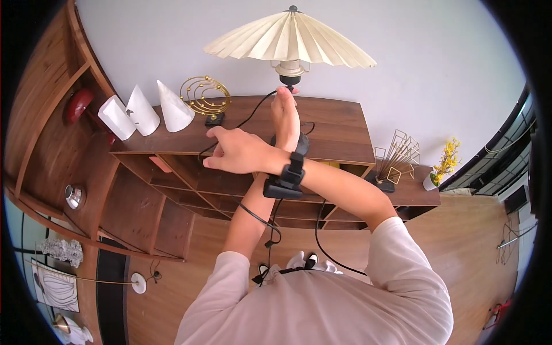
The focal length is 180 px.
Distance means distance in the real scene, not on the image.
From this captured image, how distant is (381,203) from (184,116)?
0.682 metres

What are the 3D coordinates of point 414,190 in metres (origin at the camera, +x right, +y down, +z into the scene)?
(0.874, 0.097, 0.839)

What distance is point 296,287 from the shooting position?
31.6 centimetres

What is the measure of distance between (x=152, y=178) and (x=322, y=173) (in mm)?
1283

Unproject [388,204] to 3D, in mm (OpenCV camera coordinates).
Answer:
(219, 58, 281)

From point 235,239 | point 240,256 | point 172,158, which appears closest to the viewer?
point 240,256

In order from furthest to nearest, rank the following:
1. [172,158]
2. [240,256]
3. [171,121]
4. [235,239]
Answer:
[172,158], [171,121], [235,239], [240,256]

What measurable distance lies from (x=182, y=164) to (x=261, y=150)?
29.23 inches

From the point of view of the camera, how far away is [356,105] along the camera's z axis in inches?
23.95

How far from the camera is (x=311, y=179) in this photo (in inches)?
11.16

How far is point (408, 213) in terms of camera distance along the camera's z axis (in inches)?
47.81

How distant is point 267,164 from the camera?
28.0 centimetres

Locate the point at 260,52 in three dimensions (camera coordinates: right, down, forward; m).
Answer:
(-0.015, -0.141, 0.170)

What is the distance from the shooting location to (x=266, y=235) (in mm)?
1704

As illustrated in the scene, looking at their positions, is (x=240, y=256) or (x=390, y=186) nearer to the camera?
(x=240, y=256)

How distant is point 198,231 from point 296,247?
1013 mm

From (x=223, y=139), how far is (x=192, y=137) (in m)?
0.359

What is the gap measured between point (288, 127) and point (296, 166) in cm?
10.9

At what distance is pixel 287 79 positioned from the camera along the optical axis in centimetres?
32.5

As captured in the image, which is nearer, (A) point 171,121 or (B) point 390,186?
(A) point 171,121

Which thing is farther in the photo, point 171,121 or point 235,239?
point 171,121

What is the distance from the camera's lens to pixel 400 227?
23.4 centimetres

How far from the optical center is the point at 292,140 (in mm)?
361
